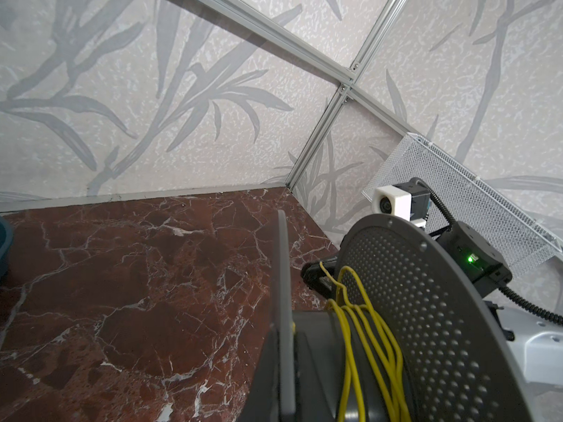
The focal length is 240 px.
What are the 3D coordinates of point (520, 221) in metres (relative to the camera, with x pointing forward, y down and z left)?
(0.487, 0.020, -0.507)

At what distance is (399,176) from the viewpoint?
0.629 metres

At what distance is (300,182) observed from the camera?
91.6 centimetres

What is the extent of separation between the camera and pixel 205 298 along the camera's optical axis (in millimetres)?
440

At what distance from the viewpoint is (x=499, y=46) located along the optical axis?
1.660ft

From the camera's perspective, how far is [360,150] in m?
0.742

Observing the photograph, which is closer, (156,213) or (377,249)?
(377,249)

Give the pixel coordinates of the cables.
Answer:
[368, 345]

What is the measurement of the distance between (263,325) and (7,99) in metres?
0.504

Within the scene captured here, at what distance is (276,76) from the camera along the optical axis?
1.890 feet

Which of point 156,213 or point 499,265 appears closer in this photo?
point 499,265

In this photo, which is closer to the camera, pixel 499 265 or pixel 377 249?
pixel 377 249

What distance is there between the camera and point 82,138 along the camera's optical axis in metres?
0.422

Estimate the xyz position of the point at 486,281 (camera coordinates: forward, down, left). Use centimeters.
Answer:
(24.7, 7.0, -21.9)

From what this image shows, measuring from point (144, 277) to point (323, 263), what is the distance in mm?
335

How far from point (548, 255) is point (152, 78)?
0.823 m

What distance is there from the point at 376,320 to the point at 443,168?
1.933ft

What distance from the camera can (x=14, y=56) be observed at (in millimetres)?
314
